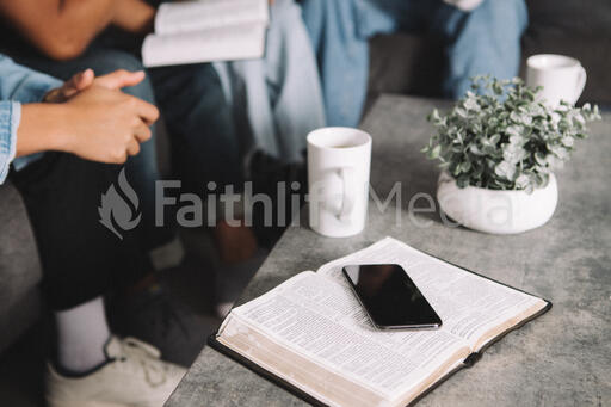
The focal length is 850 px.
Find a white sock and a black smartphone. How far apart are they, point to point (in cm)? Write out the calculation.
White sock: pixel (81, 337), depth ≈ 126.0 cm
Black smartphone: pixel (390, 297), depth ≈ 88.8 cm
Gap in the image plane ≈ 43.4 cm
Depth gap = 126.0 - 88.8 = 37.2 cm
Total distance = √(gap in the image plane² + depth gap²) = √(43.4² + 37.2²) = 57.2 cm
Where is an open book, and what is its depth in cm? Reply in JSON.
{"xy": [360, 352], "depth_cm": 82.4}
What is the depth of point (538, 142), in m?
0.998
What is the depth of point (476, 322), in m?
0.863
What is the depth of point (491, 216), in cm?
102.6
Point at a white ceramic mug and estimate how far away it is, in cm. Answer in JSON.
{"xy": [338, 180], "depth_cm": 102.2}
